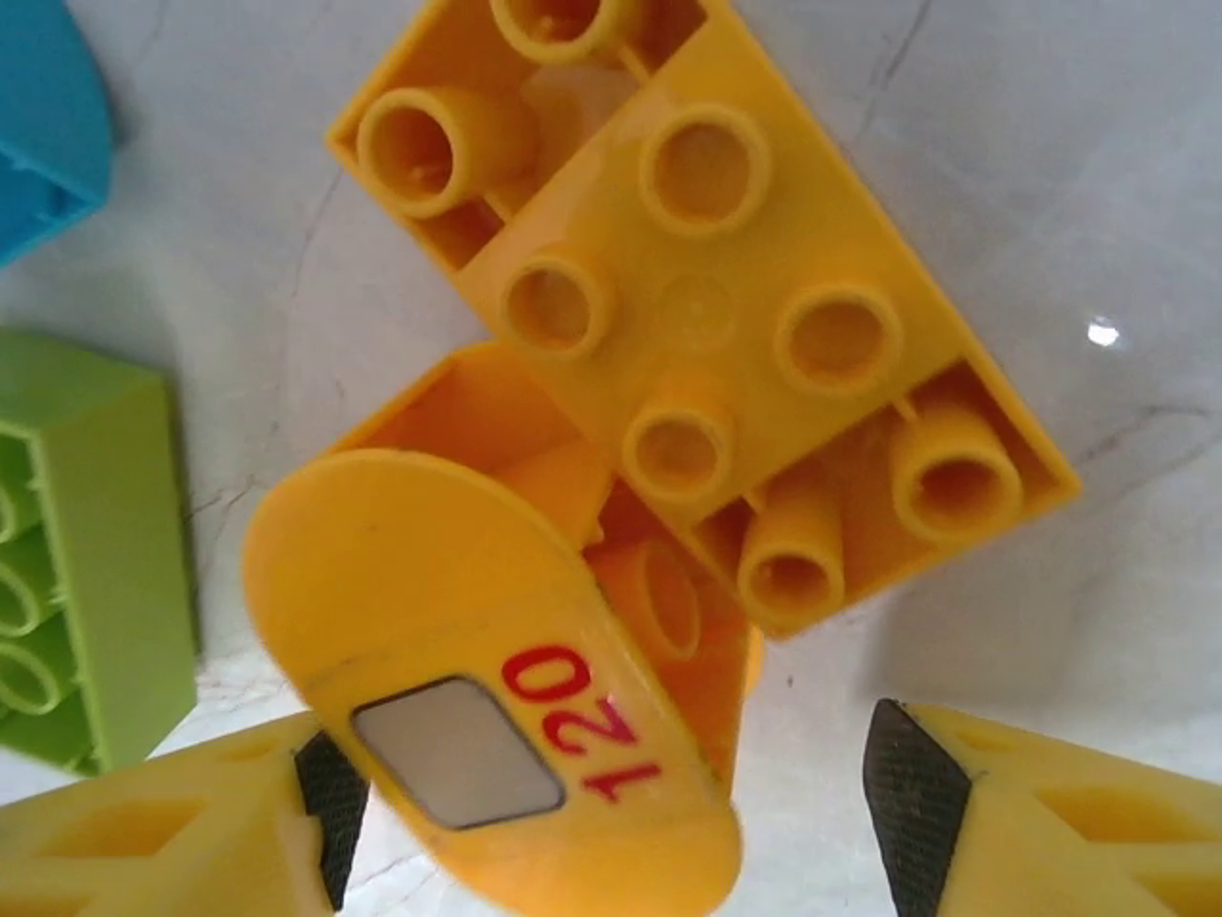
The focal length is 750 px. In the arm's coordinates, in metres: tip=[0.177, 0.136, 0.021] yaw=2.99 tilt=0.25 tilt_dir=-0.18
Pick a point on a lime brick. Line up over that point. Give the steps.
Lime brick: at (86, 554)
Going straight down, the gripper lands at: (614, 744)
Gap right in the image ≈ -0.067 m
Gap up in the image ≈ 0.022 m
Image right, in the arm's axes = (cos(yaw), sin(yaw)) = (cos(2.99), sin(2.99)) = (-0.989, 0.151)
Image up, in the arm's axes = (-sin(yaw), cos(yaw)) = (-0.151, -0.989)
Move = gap right × image right + gap up × image up = -0.067 × (-0.989, 0.151) + 0.022 × (-0.151, -0.989) = (0.063, -0.032) m
Target = tip + move = (0.177, 0.136) + (0.063, -0.032) = (0.240, 0.104) m
Distance to move = √(0.063² + (-0.032)²) = 0.071 m
Lined up already (within 0.02 m)? 0.071 ≥ 0.02, so no
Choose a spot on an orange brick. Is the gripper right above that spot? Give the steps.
Orange brick: at (764, 363)
Going straight down, the gripper lands at: (614, 744)
Gap right in the image ≈ 0.014 m
Gap up in the image ≈ 0.052 m
Image right, in the arm's axes = (cos(yaw), sin(yaw)) = (cos(2.99), sin(2.99)) = (-0.989, 0.151)
Image up, in the arm's axes = (-sin(yaw), cos(yaw)) = (-0.151, -0.989)
Move = gap right × image right + gap up × image up = 0.014 × (-0.989, 0.151) + 0.052 × (-0.151, -0.989) = (-0.022, -0.049) m
Target = tip + move = (0.177, 0.136) + (-0.022, -0.049) = (0.155, 0.087) m
Distance to move = √((-0.022)² + (-0.049)²) = 0.054 m
Lined up (within 0.02 m)? 0.054 ≥ 0.02, so no
